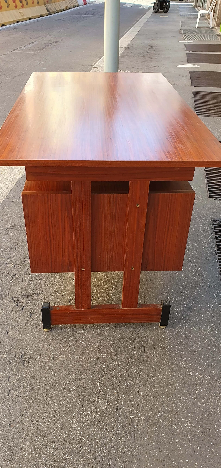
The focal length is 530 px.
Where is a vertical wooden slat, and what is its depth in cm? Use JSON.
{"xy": [134, 241], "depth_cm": 204.8}
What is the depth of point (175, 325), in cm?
227.9
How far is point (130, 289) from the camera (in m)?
2.182
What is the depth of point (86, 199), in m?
1.934
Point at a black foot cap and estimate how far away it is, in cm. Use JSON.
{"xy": [46, 316], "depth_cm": 217.4}
